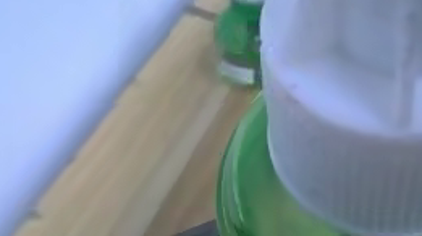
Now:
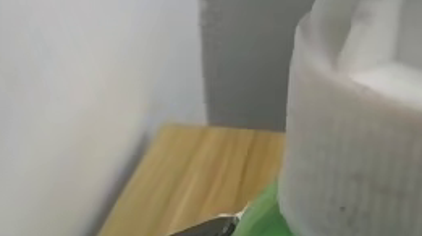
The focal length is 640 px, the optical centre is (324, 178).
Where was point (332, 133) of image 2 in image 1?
moved
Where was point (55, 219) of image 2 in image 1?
out of view
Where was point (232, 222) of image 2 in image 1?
moved
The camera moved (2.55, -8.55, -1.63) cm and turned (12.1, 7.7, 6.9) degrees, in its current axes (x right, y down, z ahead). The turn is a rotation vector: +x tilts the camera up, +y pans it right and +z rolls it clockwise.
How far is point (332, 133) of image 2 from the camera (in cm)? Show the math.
Match in image 1: it moved, so can't triangulate
Depth by eye ≈ 5.7 cm
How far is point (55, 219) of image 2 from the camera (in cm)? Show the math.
Match in image 1: out of view, so can't triangulate
Depth by eye ≈ 41.4 cm
